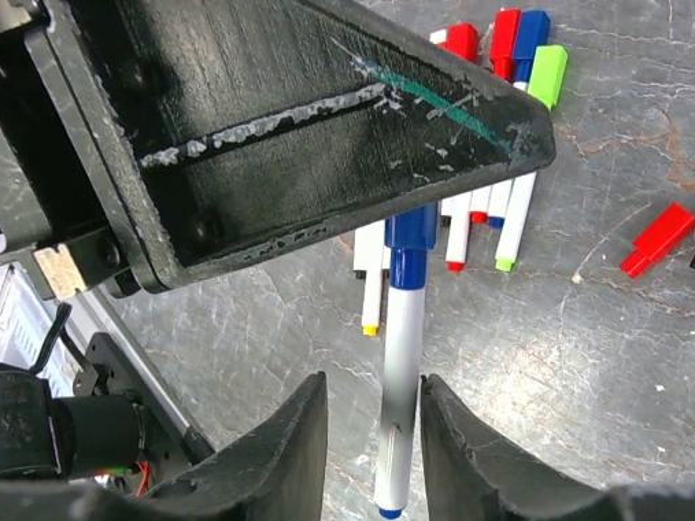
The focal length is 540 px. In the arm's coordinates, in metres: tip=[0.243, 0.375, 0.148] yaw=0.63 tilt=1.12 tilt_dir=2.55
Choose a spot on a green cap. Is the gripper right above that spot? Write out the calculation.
Green cap: at (551, 58)
Where the gripper would land: (532, 391)
Offset right in the picture ≈ 0.021 m
Offset up in the picture ≈ 0.156 m
Picture right, in the arm's axes = (cos(yaw), sin(yaw)) = (cos(0.63), sin(0.63)) = (0.808, 0.589)
Picture up, in the arm's axes = (-sin(yaw), cos(yaw)) = (-0.589, 0.808)
Move = offset right × picture right + offset up × picture up = 0.021 × (0.808, 0.589) + 0.156 × (-0.589, 0.808) = (-0.075, 0.138) m
Target = tip + move = (0.243, 0.375) + (-0.075, 0.138) = (0.168, 0.513) m
Distance to move = √((-0.075)² + 0.138²) = 0.157 m
Lined up (within 0.02 m)? 0.157 ≥ 0.02, so no
